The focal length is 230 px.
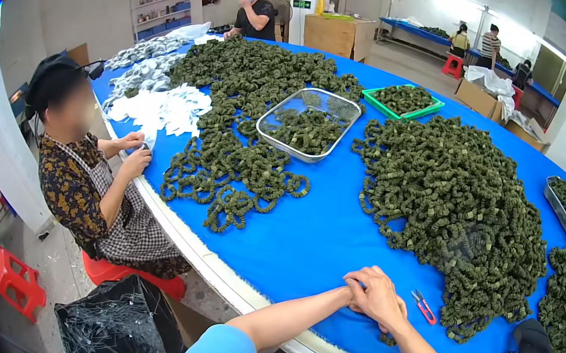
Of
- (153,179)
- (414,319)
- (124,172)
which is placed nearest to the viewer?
(414,319)

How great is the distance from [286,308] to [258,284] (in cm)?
10.5

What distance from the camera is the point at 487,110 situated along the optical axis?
1.877m

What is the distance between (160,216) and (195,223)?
11.7 cm

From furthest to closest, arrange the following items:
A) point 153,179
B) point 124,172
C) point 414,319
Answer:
point 153,179
point 124,172
point 414,319

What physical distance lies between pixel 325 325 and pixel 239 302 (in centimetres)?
18.5

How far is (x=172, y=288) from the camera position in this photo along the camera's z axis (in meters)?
1.007

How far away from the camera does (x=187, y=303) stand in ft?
3.540

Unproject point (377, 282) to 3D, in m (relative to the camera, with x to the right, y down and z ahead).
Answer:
(0.160, 0.190, 0.353)

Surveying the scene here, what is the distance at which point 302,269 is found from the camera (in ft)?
1.601

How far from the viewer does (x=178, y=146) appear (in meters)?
0.839

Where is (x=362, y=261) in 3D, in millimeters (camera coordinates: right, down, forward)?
(181, 202, 492)

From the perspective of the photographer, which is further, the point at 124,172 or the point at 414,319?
the point at 124,172

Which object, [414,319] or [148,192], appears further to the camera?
[148,192]

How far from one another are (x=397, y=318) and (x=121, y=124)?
1.298 metres

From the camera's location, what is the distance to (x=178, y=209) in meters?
0.608

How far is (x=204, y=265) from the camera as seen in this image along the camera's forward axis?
0.496m

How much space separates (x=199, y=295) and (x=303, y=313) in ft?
3.394

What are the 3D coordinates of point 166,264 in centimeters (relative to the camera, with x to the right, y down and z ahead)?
(-54.0, 39.6, 90.8)

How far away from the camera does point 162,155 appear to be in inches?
31.38

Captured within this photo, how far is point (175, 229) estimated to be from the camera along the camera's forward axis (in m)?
0.562

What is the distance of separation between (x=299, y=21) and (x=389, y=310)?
396.8cm

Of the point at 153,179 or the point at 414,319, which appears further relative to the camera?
the point at 153,179
